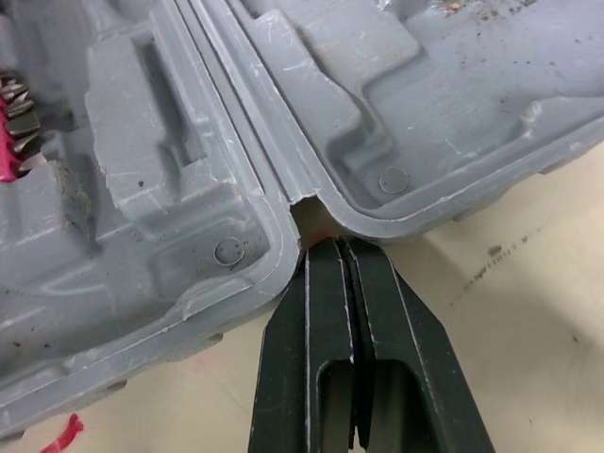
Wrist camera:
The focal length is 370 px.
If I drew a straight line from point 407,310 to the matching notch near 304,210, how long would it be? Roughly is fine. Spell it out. Four centimetres
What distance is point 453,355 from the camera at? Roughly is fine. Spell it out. Six centimetres
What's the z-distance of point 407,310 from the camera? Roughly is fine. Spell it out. Seven centimetres
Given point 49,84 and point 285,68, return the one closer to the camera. Point 285,68
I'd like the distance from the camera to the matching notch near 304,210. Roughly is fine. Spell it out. Nine centimetres
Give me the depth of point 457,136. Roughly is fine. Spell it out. Ten centimetres
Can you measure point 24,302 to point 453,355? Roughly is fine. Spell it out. Eleven centimetres
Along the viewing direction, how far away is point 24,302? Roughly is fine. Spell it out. Eleven centimetres
